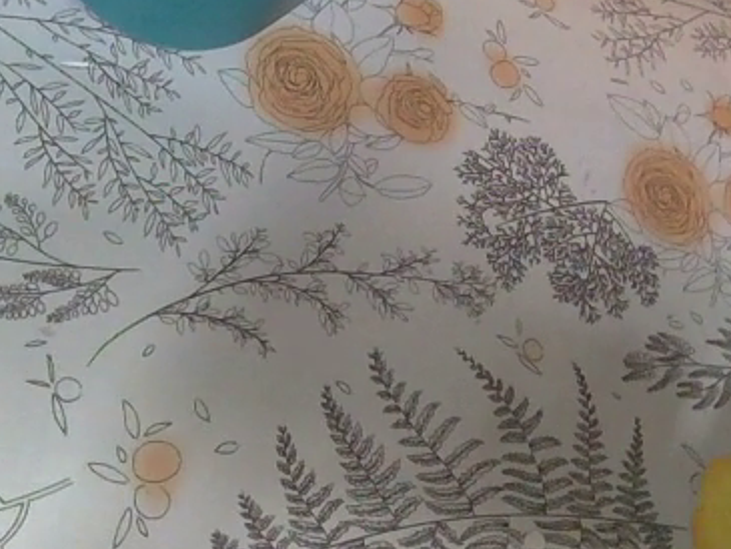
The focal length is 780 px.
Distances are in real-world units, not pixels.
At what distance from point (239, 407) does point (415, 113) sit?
4.66 inches

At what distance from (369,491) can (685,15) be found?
0.805ft

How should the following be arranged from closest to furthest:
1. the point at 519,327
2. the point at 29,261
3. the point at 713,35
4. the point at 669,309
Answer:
the point at 29,261
the point at 519,327
the point at 669,309
the point at 713,35

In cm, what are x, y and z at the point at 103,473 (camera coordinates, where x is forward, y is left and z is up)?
(20.1, 6.9, -5.2)

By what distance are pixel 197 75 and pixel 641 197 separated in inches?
6.70

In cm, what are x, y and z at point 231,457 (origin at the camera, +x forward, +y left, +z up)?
(21.6, 3.7, -5.0)

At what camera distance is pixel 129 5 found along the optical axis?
0.683 feet

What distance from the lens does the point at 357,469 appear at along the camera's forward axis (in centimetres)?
22.9

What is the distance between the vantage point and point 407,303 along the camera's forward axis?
25.0 cm

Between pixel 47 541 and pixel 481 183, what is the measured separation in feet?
0.573

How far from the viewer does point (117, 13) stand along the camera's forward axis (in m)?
0.216

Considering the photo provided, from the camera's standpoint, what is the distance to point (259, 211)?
238 millimetres

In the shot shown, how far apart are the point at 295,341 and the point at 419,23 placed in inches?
5.06

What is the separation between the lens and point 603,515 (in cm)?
25.7

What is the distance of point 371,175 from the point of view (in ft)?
0.842

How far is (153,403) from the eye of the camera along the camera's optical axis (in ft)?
0.692

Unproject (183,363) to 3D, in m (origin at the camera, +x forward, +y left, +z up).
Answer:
(0.217, 0.051, -0.025)

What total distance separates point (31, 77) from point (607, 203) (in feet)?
0.666

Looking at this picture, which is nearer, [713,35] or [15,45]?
[15,45]

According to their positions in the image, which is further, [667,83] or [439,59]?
[667,83]

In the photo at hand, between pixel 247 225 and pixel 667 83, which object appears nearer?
pixel 247 225

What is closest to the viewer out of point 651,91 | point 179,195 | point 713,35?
point 179,195

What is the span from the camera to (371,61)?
269 mm
